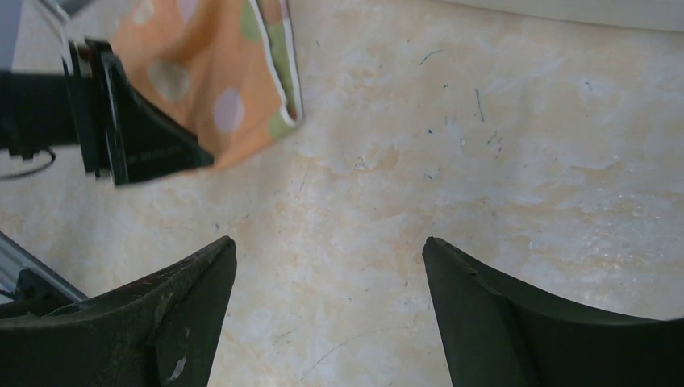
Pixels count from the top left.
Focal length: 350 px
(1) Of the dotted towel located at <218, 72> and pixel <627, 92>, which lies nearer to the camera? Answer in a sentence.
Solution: When the dotted towel located at <218, 72> and pixel <627, 92> are compared by distance to the camera, the closer is pixel <627, 92>.
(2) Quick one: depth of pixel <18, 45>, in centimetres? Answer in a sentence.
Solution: From the viewpoint of this photo, pixel <18, 45> is 56.1cm away.
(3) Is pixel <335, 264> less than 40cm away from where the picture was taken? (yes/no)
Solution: yes
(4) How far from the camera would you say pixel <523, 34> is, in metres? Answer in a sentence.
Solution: From the viewpoint of this photo, pixel <523, 34> is 0.239m away.
